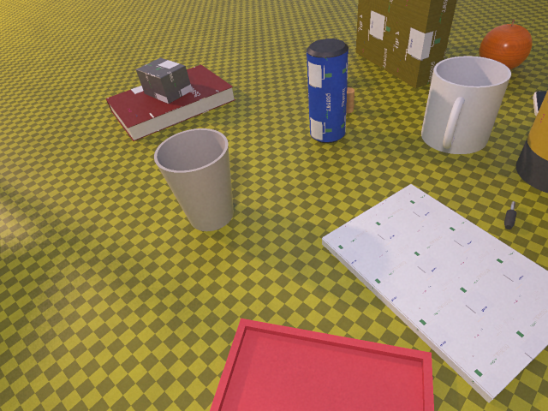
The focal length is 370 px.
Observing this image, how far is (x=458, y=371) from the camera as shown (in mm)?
302

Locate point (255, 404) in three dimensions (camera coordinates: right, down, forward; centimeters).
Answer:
(-1.5, 16.0, 30.0)

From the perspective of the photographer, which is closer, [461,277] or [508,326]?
[508,326]

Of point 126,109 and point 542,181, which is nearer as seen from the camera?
point 542,181

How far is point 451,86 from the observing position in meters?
0.451

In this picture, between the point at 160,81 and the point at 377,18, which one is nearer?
the point at 160,81

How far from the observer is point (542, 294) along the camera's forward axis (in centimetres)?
33.5

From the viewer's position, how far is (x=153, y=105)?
2.092 feet

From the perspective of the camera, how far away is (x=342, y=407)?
292mm

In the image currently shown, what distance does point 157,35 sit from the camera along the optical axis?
0.972 meters

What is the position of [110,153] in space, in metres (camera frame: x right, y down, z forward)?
(-0.259, -0.082, 0.592)

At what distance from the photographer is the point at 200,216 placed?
425 millimetres

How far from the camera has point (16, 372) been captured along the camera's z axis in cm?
34.4

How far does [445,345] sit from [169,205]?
35.1 centimetres

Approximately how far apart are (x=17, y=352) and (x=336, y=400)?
0.992 ft

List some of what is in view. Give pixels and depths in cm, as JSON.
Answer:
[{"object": "box", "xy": [164, 80], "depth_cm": 61.2}, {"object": "mug", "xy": [466, 98], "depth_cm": 45.0}, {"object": "can", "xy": [327, 89], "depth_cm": 48.9}, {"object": "book", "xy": [449, 285], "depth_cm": 35.1}]

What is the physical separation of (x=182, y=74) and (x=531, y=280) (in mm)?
567

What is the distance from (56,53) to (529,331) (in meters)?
1.114
